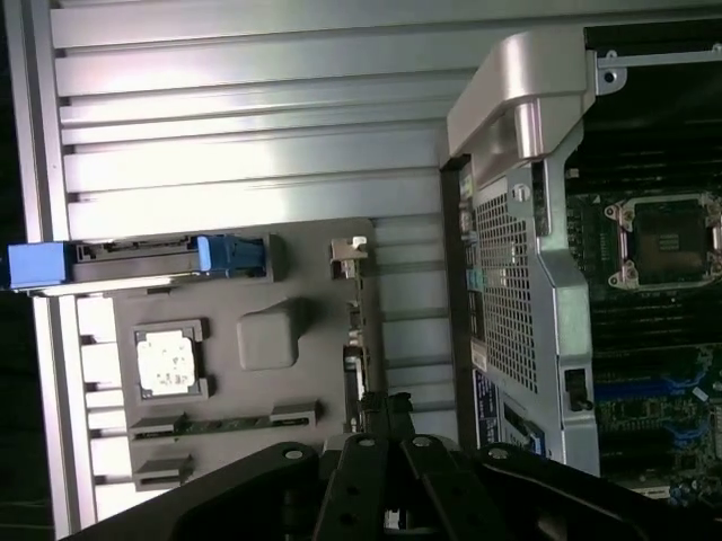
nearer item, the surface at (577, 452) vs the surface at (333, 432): The surface at (577, 452)
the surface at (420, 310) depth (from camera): 0.38 m
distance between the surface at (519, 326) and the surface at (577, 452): 0.07 m
